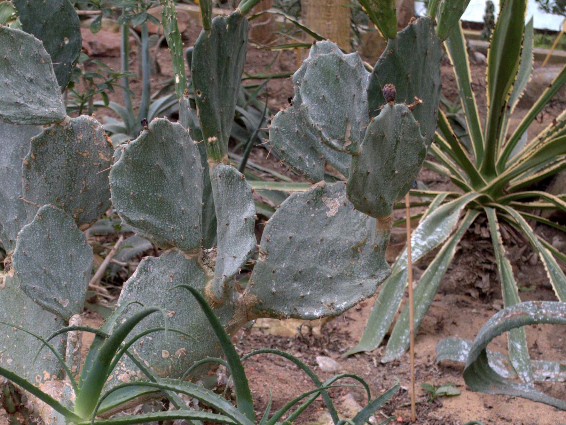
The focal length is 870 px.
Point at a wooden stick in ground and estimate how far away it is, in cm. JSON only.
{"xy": [410, 296], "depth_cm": 174.7}
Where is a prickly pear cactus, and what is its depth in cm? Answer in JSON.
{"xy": [176, 192], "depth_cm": 128.0}
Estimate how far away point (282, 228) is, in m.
1.348
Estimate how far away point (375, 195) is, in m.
1.240
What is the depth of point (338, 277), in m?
1.355
